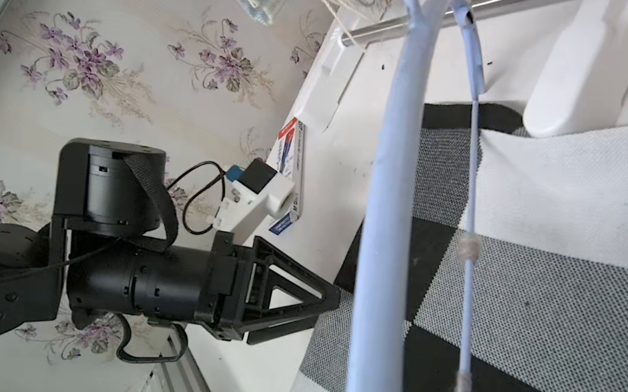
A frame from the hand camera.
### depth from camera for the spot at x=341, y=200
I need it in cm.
It's about 44.7 cm away.

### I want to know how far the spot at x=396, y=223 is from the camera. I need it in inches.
The spot at x=396, y=223 sits about 3.2 in away.

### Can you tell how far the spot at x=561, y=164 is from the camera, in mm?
Somewhere near 234 mm.

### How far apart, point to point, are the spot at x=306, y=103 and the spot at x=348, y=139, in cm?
About 8.4 cm.

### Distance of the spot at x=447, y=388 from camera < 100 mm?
no

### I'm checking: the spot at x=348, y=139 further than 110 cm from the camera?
no

